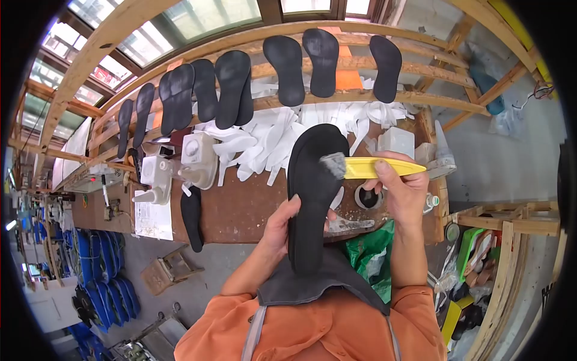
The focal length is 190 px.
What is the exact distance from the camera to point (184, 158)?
23.47 inches

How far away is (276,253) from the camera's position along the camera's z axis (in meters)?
0.323

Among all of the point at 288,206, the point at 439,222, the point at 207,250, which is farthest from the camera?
the point at 207,250

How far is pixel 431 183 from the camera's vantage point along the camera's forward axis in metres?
0.594

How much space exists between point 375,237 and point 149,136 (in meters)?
0.814

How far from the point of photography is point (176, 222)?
27.57 inches

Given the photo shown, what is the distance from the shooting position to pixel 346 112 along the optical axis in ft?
2.026

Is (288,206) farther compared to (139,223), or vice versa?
(139,223)

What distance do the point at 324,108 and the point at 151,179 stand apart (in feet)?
2.366

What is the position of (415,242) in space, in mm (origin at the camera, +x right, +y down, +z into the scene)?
(205, 90, 238)

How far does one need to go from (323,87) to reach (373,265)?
2.570 ft

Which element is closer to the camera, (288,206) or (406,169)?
(406,169)

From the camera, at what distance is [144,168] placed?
0.603m

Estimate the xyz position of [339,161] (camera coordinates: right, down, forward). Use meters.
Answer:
(0.065, -0.032, 0.229)

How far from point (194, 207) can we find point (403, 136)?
80.4cm

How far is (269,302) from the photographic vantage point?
9.85 inches

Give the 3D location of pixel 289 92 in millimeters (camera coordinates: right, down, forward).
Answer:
(3, -182, 328)

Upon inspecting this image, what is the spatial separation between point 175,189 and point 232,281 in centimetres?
56.3

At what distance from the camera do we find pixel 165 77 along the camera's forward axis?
382mm

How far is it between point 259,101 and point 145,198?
60.9 cm

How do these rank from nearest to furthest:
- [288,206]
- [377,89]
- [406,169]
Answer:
1. [406,169]
2. [288,206]
3. [377,89]

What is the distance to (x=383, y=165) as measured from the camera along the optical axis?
7.96 inches
